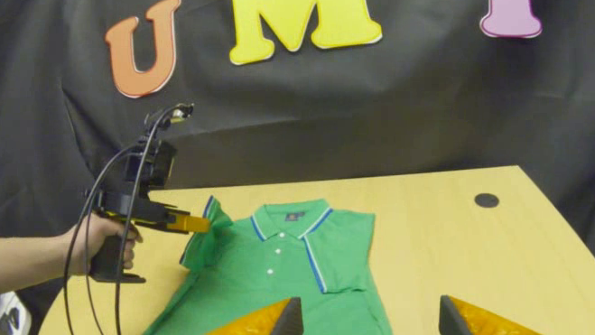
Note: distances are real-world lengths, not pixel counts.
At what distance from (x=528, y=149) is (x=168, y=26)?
1016mm

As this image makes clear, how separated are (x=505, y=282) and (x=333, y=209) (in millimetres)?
378

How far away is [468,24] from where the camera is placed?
0.460m

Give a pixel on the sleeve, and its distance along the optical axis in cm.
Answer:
[339, 252], 47.5 cm

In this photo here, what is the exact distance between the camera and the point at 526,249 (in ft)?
1.147

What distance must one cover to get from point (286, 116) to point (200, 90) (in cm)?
24.6

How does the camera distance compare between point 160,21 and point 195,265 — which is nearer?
point 195,265

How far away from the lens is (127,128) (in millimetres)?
799

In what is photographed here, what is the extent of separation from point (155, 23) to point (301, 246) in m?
0.753

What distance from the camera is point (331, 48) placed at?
0.573m

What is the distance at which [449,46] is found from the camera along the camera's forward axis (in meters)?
0.498

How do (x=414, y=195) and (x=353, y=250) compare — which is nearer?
(x=353, y=250)

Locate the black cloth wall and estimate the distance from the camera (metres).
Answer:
(421, 98), 0.575 metres

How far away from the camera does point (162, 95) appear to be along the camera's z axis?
72.4 cm

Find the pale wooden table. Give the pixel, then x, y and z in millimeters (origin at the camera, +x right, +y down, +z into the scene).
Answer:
(511, 252), at (344, 161, 359)

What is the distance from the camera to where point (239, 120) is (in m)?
0.707

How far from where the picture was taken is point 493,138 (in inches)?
22.56

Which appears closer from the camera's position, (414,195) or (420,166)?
(414,195)

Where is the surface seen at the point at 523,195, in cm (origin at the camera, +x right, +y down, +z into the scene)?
(48.0, 6.7, 48.0)

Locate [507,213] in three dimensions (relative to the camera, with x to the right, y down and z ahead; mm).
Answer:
(405, 102, 447)
